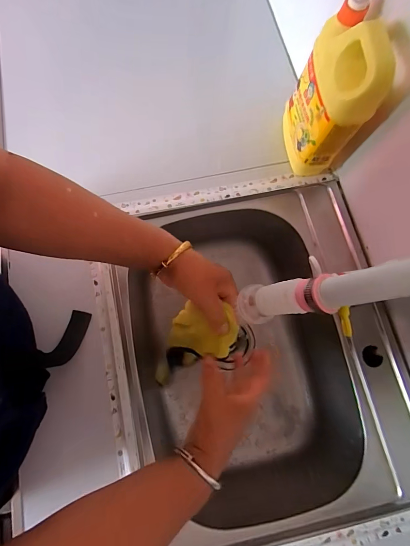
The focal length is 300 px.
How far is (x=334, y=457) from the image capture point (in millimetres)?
508

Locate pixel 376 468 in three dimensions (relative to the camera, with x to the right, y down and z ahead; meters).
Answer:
(0.244, 0.279, 0.471)

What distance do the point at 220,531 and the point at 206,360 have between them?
25.6 centimetres

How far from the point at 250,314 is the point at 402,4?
40.7 centimetres

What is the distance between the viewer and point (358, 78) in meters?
0.354

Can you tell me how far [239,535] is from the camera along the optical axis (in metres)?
0.438

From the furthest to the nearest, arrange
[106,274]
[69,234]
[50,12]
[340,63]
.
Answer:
[50,12]
[106,274]
[340,63]
[69,234]

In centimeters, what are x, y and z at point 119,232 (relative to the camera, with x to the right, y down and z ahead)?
(-8.8, -4.2, 30.0)

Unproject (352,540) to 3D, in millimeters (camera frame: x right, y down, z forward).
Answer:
(198, 361, 450)

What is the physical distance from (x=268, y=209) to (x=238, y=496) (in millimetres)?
473

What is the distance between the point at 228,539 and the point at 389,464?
0.816ft

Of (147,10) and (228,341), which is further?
(147,10)

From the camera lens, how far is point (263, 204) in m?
0.525

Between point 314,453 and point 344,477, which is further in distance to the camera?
point 314,453

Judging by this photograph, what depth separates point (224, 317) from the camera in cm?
35.2

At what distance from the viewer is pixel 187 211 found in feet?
1.673

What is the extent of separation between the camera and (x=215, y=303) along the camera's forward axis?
1.139 feet

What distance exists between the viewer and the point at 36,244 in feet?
0.939

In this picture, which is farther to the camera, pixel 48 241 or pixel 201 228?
pixel 201 228

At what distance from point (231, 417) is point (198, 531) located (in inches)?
8.65

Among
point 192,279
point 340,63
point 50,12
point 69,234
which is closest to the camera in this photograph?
point 69,234

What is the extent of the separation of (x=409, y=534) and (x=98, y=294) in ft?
1.809

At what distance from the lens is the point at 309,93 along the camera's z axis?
16.96 inches
